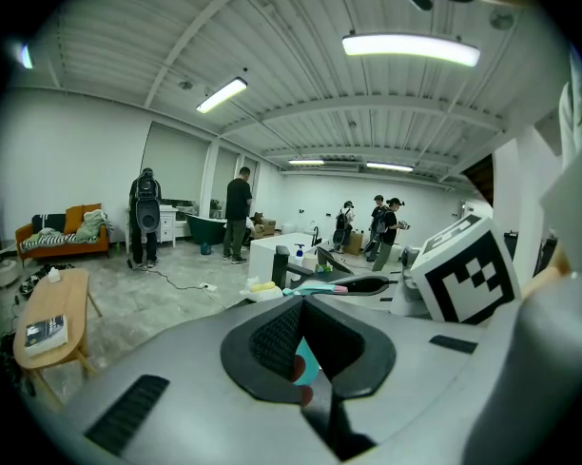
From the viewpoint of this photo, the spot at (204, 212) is 3.52 m away.
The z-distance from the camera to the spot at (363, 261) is 3.50 m.
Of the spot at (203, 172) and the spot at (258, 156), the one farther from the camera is the spot at (258, 156).
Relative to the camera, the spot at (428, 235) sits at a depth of 3.35 m.
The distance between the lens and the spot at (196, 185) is 3.27 m.
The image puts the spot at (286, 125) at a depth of 2.72 m.
